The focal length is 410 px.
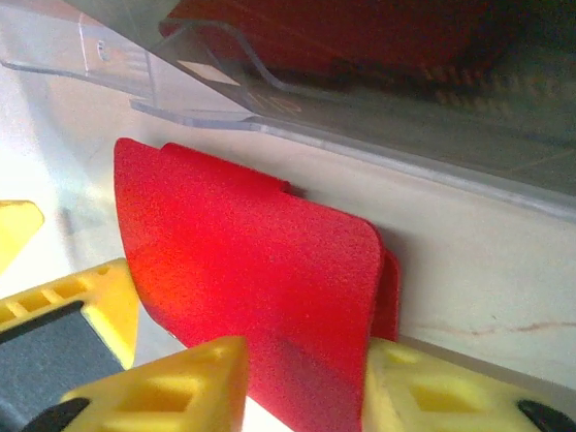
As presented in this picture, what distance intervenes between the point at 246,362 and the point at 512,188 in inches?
2.59

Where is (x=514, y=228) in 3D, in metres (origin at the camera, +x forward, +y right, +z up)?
(0.071, 0.040, -0.002)

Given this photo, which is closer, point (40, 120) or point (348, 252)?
point (348, 252)

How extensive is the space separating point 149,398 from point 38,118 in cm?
20.4

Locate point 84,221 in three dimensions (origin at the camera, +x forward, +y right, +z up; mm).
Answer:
(222, -111, -3)

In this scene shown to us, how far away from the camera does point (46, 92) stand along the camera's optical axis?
0.202 metres

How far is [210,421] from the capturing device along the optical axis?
0.061 meters

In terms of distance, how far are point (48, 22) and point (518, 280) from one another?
200 millimetres

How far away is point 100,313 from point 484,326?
11.8 centimetres

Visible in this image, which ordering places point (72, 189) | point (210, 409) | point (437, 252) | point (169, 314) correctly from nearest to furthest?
point (210, 409) < point (437, 252) < point (169, 314) < point (72, 189)

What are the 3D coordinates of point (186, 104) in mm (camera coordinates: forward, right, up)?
(125, -31, 34)

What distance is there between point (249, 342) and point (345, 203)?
0.053 meters

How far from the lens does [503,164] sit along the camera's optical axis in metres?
0.066

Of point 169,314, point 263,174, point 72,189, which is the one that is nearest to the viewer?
point 263,174

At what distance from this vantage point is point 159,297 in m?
0.152

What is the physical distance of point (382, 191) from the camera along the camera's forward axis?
87 mm

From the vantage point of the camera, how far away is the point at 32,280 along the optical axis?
0.364 metres

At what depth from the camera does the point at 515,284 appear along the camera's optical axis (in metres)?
0.074

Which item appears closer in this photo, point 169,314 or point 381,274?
point 381,274

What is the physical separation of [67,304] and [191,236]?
49 mm

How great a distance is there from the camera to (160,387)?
0.241 ft

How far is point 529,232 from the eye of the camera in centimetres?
7.0

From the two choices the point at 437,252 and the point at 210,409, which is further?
the point at 437,252
